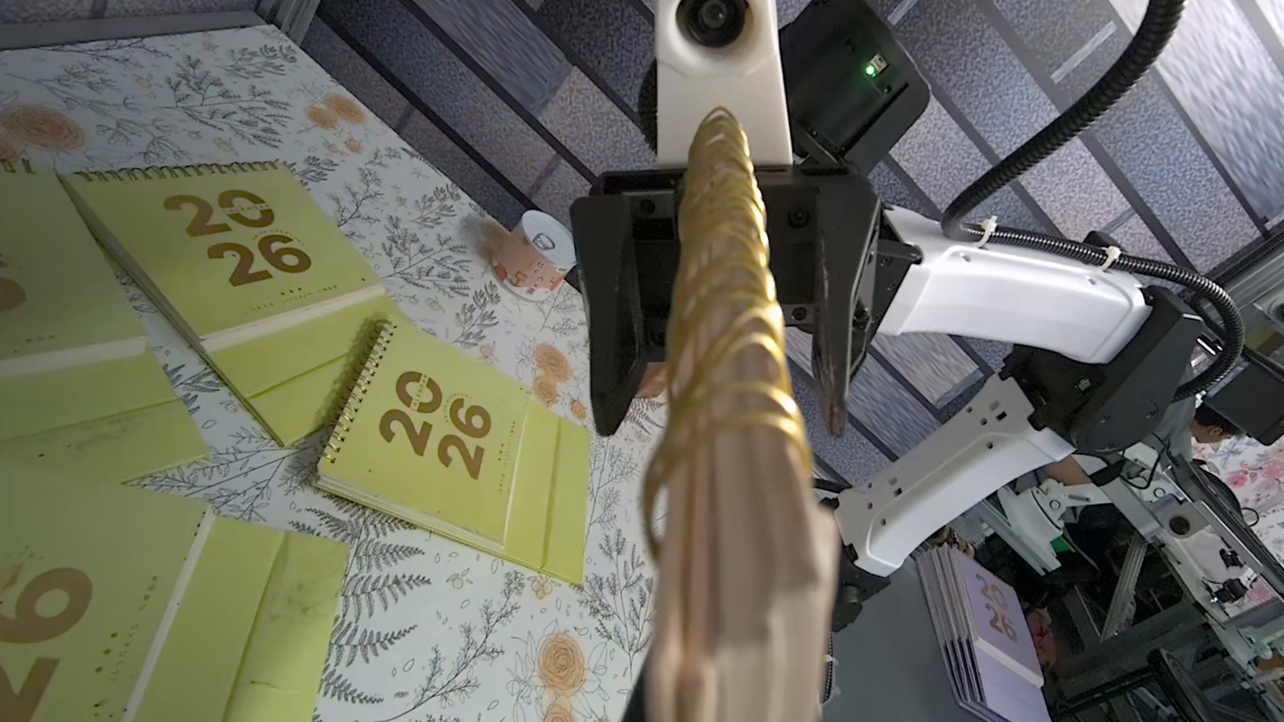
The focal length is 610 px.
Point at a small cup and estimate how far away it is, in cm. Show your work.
Location: (536, 250)
Opposite edges: (508, 233), (564, 278)
Size in pixels = sqrt((564 - 508)^2 + (278 - 233)^2) = 72 px
Real size ≈ 7.3 cm
Distance = focal length * real size / size in pixels = 610 * 7.3 / 72 = 61.8 cm
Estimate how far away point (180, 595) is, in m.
0.309
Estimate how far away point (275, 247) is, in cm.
46.7
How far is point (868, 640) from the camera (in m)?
0.726
